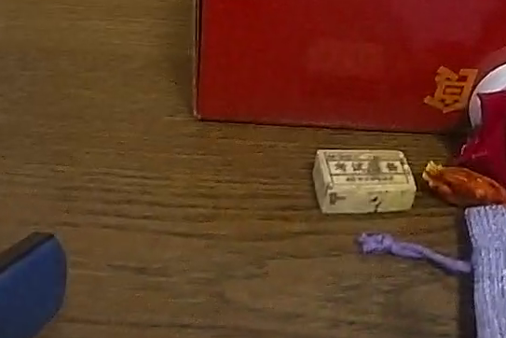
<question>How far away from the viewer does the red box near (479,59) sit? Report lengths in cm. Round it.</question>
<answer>roughly 25 cm</answer>
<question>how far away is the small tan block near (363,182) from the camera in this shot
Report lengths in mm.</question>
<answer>roughly 230 mm</answer>
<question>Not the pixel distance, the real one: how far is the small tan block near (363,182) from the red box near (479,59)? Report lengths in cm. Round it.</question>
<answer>roughly 7 cm</answer>
